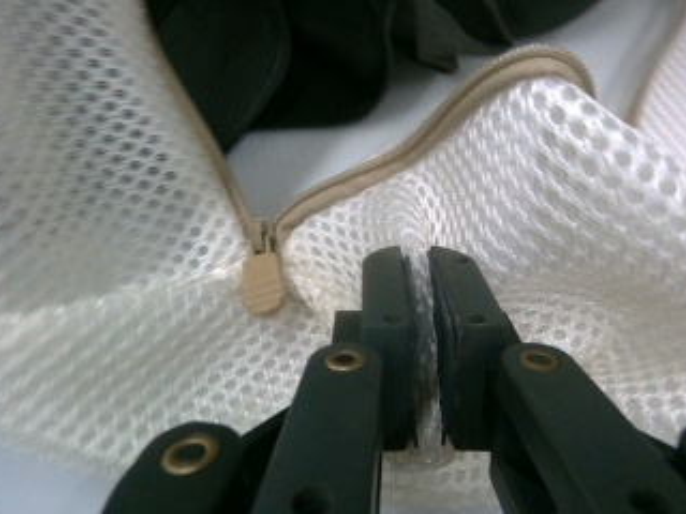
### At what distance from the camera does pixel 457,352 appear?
In camera coordinates, pixel 457,352 has a depth of 0.073 m.

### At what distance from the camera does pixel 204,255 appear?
In camera coordinates, pixel 204,255 has a depth of 0.105 m.

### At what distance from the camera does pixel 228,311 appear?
In camera coordinates, pixel 228,311 has a depth of 0.101 m.

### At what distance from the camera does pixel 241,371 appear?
In camera coordinates, pixel 241,371 has a depth of 0.097 m.

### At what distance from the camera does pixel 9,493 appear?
In camera coordinates, pixel 9,493 has a depth of 0.099 m.

